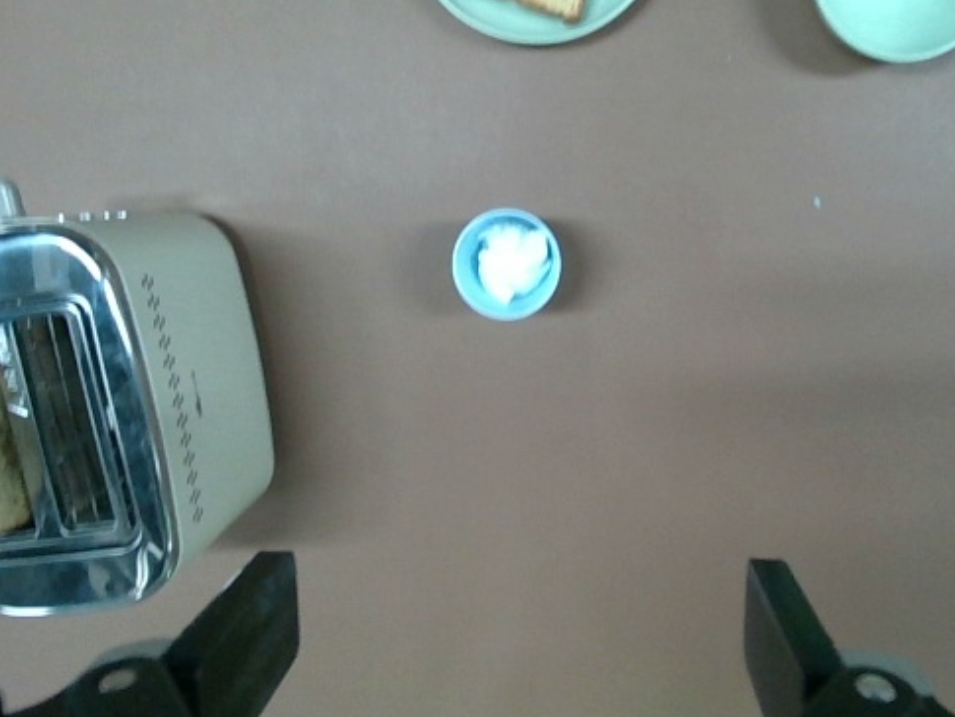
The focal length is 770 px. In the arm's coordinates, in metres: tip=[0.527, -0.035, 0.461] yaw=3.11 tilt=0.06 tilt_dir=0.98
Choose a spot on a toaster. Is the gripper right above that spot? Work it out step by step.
Toaster: pixel (113, 322)
Spot straight below the gripper: (577, 309)
Error right in the image ~ -0.275 m
Error up in the image ~ 0.021 m
Image right, in the arm's axes = (cos(yaw), sin(yaw)) = (cos(3.11), sin(3.11)) = (-1.000, 0.032)
Image up, in the arm's axes = (-sin(yaw), cos(yaw)) = (-0.032, -1.000)
Move = error right * image right + error up * image up = -0.275 * (-1.000, 0.032) + 0.021 * (-0.032, -1.000) = (0.274, -0.030) m
New position = tip + move = (0.527, -0.035) + (0.274, -0.030) = (0.801, -0.065) m
Distance to move = sqrt(0.274**2 + (-0.030)**2) = 0.276 m
Lined up (within 0.02 m)? 0.276 >= 0.02, so no
